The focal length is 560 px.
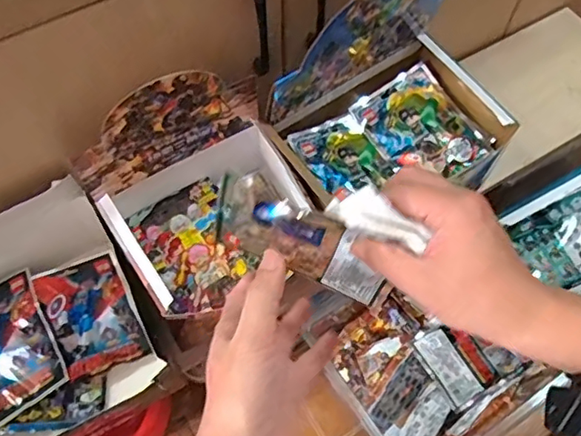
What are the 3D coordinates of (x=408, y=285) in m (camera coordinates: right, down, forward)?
(0.081, 0.046, 0.381)

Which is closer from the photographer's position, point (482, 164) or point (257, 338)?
point (257, 338)

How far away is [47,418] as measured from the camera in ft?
2.05

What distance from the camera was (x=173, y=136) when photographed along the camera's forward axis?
598 mm

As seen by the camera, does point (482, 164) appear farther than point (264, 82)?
Yes

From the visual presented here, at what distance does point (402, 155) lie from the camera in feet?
2.32

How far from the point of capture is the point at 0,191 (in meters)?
0.59

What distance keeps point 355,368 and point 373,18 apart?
1.568 feet

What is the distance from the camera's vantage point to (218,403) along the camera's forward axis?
0.34m

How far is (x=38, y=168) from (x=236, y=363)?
379 mm

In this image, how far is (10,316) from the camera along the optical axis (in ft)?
2.07

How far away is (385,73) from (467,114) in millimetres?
118

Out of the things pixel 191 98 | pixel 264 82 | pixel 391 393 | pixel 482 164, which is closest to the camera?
pixel 191 98

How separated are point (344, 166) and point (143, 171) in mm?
238

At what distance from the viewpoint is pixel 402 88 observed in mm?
726

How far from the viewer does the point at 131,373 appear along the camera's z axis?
0.66 meters

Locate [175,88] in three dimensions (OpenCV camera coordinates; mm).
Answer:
(-111, -125, 539)

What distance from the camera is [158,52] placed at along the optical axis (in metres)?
0.55

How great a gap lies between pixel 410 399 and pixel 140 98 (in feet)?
1.78

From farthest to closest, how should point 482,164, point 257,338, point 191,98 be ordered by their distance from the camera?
point 482,164
point 191,98
point 257,338

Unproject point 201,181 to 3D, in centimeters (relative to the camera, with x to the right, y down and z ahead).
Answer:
(-11.0, -4.5, 68.9)

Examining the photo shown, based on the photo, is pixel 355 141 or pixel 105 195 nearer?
pixel 105 195

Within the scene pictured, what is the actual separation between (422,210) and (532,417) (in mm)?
529
